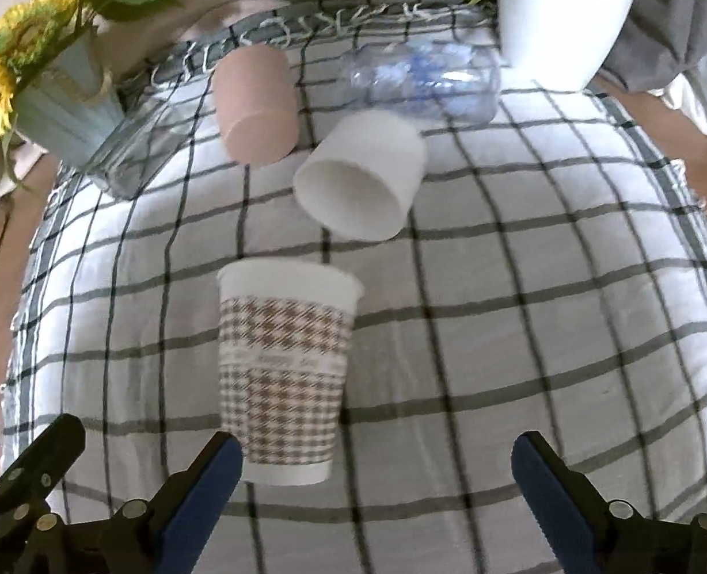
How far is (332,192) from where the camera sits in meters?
0.20

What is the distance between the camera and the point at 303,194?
0.21 m

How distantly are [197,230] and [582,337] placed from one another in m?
0.28

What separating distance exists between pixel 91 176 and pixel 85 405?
0.665 feet

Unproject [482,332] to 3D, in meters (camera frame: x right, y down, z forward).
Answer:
(0.072, 0.024, 0.189)

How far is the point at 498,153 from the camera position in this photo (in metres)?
0.25

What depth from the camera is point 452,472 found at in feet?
0.52

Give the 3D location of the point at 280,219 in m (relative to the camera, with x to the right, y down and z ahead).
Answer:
(-0.051, -0.047, 0.242)

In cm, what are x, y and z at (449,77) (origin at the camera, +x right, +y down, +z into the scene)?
(6.6, -15.6, 22.0)

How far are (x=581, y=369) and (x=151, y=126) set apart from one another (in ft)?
1.30

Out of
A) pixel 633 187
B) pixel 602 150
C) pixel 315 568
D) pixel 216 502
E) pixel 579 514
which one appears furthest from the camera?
pixel 602 150

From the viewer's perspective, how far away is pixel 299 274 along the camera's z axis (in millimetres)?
143

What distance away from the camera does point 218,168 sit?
0.28 m

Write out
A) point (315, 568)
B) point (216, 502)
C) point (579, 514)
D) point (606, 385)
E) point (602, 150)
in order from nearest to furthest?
point (579, 514) < point (216, 502) < point (315, 568) < point (606, 385) < point (602, 150)

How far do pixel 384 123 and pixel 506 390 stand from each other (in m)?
0.17

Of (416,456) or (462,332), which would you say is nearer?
(416,456)

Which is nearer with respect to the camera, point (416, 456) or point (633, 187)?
point (416, 456)

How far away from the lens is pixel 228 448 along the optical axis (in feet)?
0.31

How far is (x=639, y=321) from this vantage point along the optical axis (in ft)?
0.58

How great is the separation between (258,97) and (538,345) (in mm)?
252

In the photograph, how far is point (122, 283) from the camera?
0.794 feet

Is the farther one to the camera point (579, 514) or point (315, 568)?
point (315, 568)

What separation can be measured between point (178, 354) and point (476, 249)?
7.98 inches
